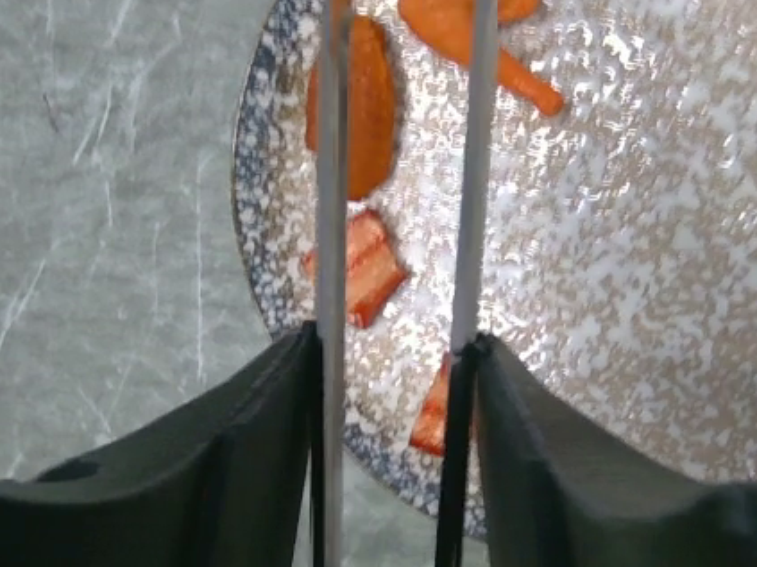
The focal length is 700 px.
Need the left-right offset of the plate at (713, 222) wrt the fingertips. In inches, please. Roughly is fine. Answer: right: 4 in
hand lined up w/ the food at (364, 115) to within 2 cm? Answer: no
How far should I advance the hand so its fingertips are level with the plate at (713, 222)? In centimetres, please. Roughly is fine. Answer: 8 cm
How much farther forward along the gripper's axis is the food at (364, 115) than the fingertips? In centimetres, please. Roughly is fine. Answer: 12 cm
